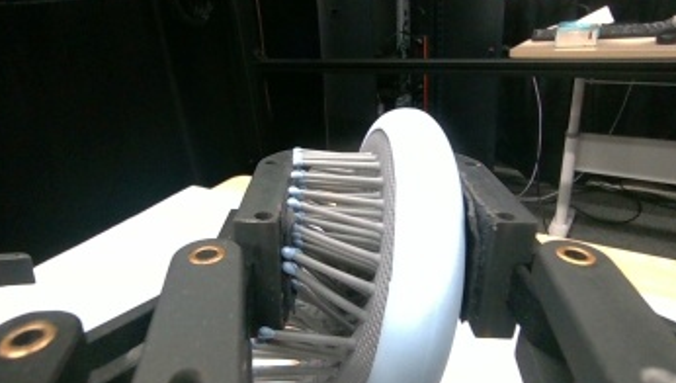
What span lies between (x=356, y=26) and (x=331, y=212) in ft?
5.394

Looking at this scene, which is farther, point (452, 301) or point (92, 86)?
point (92, 86)

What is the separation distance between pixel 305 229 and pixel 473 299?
0.037 meters

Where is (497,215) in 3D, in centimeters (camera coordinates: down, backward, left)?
(0.4, -7.9, -2.9)

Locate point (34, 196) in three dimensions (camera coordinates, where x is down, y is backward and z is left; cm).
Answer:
(1.3, -110.8, 80.5)

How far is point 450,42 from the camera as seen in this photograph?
5.742 feet

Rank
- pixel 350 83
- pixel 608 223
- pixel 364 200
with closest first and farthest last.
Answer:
pixel 364 200
pixel 350 83
pixel 608 223

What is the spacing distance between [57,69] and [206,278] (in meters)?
1.299

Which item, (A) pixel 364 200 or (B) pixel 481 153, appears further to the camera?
(B) pixel 481 153

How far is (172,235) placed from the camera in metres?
0.549

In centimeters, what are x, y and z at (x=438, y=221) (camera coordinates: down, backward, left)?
(0.6, -8.0, -1.9)

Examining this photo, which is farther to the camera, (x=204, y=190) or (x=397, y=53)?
(x=397, y=53)

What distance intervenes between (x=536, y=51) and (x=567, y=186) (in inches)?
26.32

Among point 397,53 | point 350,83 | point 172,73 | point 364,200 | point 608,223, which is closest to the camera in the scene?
point 364,200

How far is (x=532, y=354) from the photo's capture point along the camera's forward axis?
72mm

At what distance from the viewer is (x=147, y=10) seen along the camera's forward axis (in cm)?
127.3

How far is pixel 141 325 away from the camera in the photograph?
6.9 cm

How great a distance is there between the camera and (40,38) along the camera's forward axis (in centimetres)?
104.3

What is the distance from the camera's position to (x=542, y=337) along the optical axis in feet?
0.231

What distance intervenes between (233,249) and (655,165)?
178.4 cm

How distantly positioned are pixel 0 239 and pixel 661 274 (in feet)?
4.380

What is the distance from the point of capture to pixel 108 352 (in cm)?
6.5

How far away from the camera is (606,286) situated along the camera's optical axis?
6.5cm
